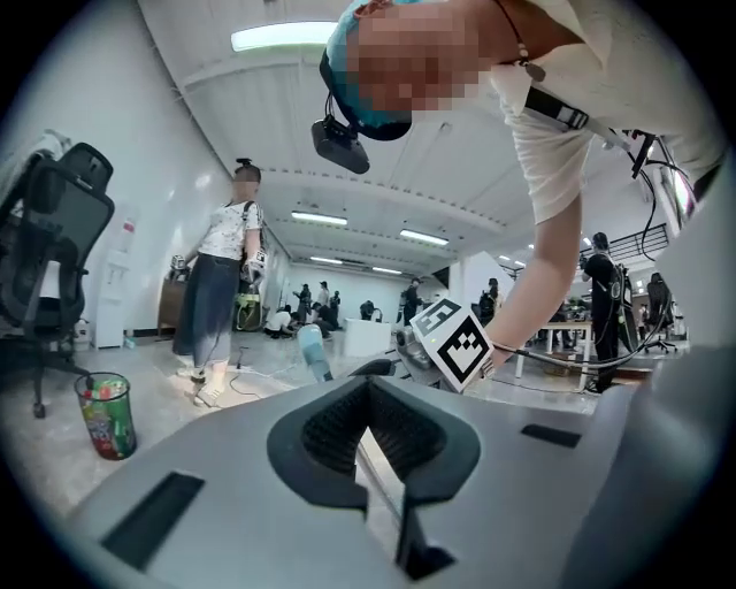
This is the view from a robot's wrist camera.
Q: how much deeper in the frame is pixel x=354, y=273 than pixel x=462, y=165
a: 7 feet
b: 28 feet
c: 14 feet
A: c
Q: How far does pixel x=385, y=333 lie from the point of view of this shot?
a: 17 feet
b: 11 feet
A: b
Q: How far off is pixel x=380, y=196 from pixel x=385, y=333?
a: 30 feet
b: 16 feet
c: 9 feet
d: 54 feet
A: c
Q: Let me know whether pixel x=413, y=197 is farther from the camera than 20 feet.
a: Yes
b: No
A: b
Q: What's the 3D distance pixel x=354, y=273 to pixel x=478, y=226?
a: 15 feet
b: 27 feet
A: a
